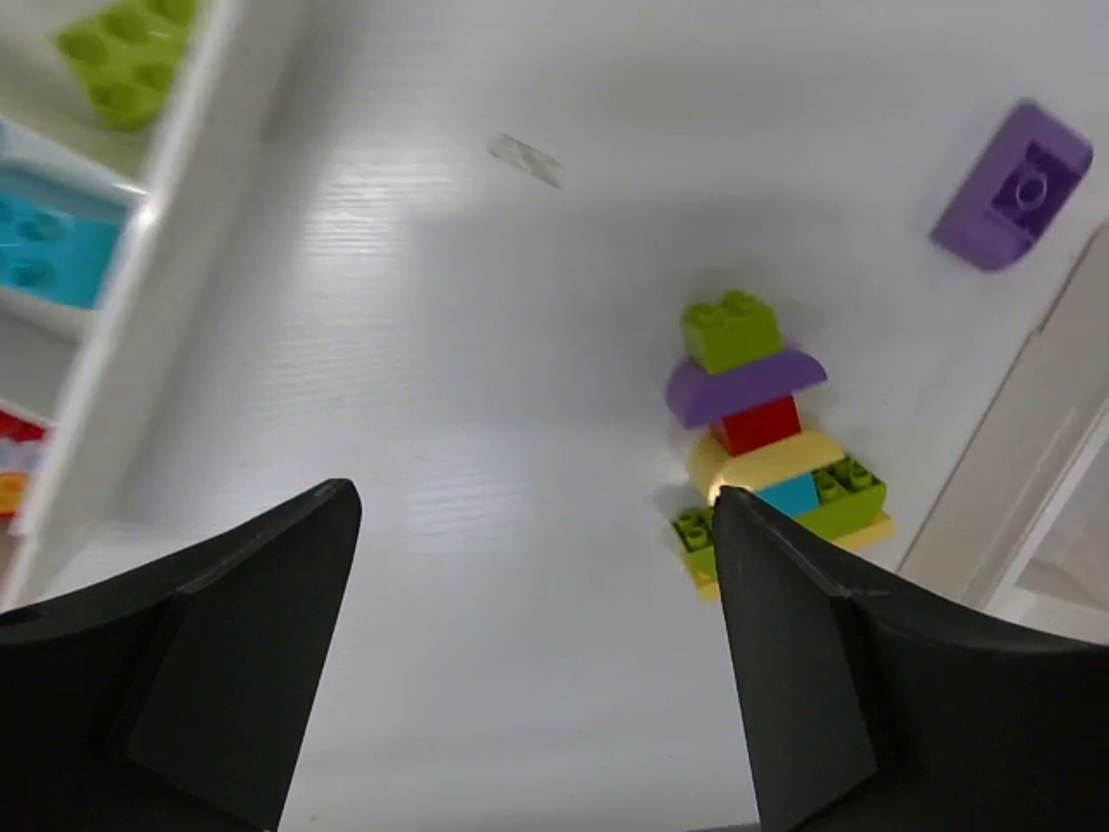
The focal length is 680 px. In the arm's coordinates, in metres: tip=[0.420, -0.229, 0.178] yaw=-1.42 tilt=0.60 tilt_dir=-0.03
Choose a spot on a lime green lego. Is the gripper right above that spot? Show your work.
Lime green lego: pixel (733, 333)
Where the gripper would land: (499, 356)
Offset right in the picture ≈ 0.092 m
Offset up in the picture ≈ 0.014 m
Picture right, in the arm's axes = (cos(yaw), sin(yaw)) = (cos(-1.42), sin(-1.42)) = (0.150, -0.989)
Picture up, in the arm's axes = (-sin(yaw), cos(yaw)) = (0.989, 0.150)
Move = offset right * picture right + offset up * picture up = 0.092 * (0.150, -0.989) + 0.014 * (0.989, 0.150) = (0.028, -0.089) m
Goal = tip + move = (0.420, -0.229) + (0.028, -0.089) = (0.448, -0.318) m
Distance to move = sqrt(0.028^2 + (-0.089)^2) = 0.093 m
Lined up (within 0.02 m)? 0.093 >= 0.02, so no
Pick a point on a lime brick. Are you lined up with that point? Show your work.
Lime brick: pixel (849, 493)
Where the gripper would land: (499, 356)
Offset right in the picture ≈ 0.156 m
Offset up in the picture ≈ -0.060 m
Picture right, in the arm's axes = (cos(yaw), sin(yaw)) = (cos(-1.42), sin(-1.42)) = (0.150, -0.989)
Picture up, in the arm's axes = (-sin(yaw), cos(yaw)) = (0.989, 0.150)
Move = offset right * picture right + offset up * picture up = 0.156 * (0.150, -0.989) + (-0.060) * (0.989, 0.150) = (-0.036, -0.163) m
Goal = tip + move = (0.420, -0.229) + (-0.036, -0.163) = (0.384, -0.392) m
Distance to move = sqrt((-0.036)^2 + (-0.163)^2) = 0.167 m
Lined up (within 0.02 m)? 0.167 >= 0.02, so no
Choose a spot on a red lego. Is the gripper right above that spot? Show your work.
Red lego: pixel (759, 425)
Where the gripper would land: (499, 356)
Offset right in the picture ≈ 0.108 m
Offset up in the picture ≈ -0.026 m
Picture right, in the arm's axes = (cos(yaw), sin(yaw)) = (cos(-1.42), sin(-1.42)) = (0.150, -0.989)
Picture up, in the arm's axes = (-sin(yaw), cos(yaw)) = (0.989, 0.150)
Move = offset right * picture right + offset up * picture up = 0.108 * (0.150, -0.989) + (-0.026) * (0.989, 0.150) = (-0.010, -0.111) m
Goal = tip + move = (0.420, -0.229) + (-0.010, -0.111) = (0.410, -0.340) m
Distance to move = sqrt((-0.010)^2 + (-0.111)^2) = 0.111 m
Lined up (within 0.02 m)? 0.111 >= 0.02, so no
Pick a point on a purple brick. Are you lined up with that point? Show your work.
Purple brick: pixel (699, 397)
Where the gripper would land: (499, 356)
Offset right in the picture ≈ 0.080 m
Offset up in the picture ≈ -0.012 m
Picture right, in the arm's axes = (cos(yaw), sin(yaw)) = (cos(-1.42), sin(-1.42)) = (0.150, -0.989)
Picture up, in the arm's axes = (-sin(yaw), cos(yaw)) = (0.989, 0.150)
Move = offset right * picture right + offset up * picture up = 0.080 * (0.150, -0.989) + (-0.012) * (0.989, 0.150) = (0.000, -0.081) m
Goal = tip + move = (0.420, -0.229) + (0.000, -0.081) = (0.420, -0.310) m
Distance to move = sqrt(0.000^2 + (-0.081)^2) = 0.081 m
Lined up (within 0.02 m)? 0.081 >= 0.02, so no
